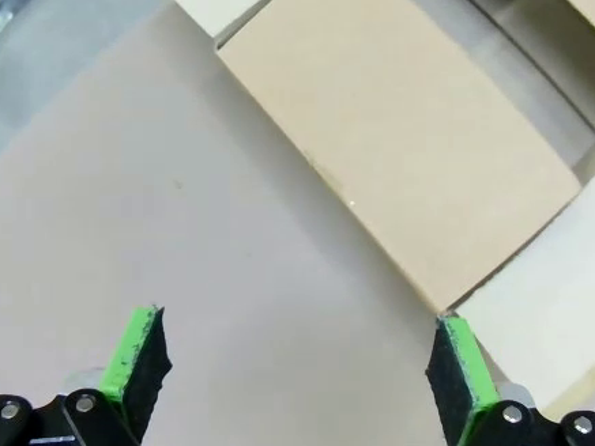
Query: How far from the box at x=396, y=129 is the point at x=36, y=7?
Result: About 1705 mm.
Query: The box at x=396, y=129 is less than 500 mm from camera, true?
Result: Yes.
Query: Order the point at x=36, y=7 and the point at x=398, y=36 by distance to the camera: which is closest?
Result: The point at x=398, y=36.
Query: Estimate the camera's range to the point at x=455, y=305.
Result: About 302 mm.
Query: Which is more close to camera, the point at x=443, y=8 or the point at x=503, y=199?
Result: The point at x=503, y=199.
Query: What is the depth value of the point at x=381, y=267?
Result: About 411 mm.
